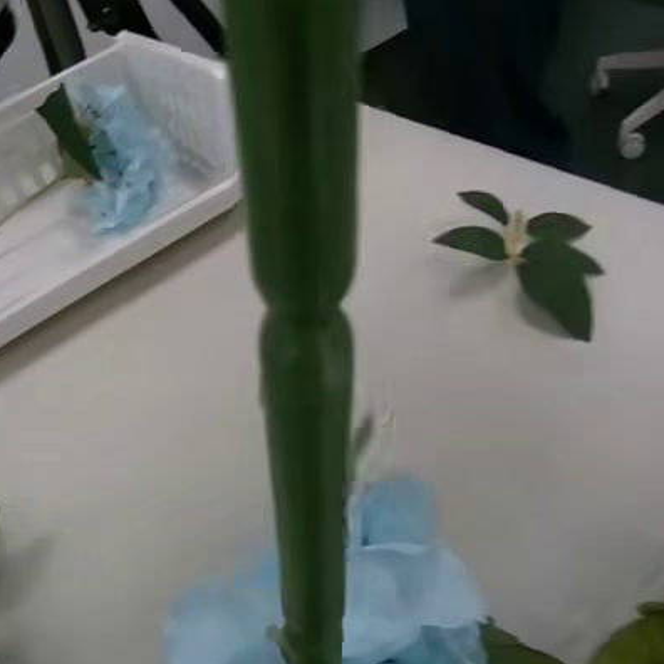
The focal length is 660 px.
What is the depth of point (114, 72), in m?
0.713
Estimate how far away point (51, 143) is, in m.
0.727
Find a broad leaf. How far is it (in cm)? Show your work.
Position in the image: (482, 242)
Endpoints: (448, 231), (504, 249)
Size in the image = √((504 − 448)² + (249 − 231)²) = 59 px
Actual size ≈ 4.4 cm
Distance from the camera = focal length × actual size / size in the image = 660 × 4.4 / 59 = 49.2 cm
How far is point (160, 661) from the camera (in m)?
0.337
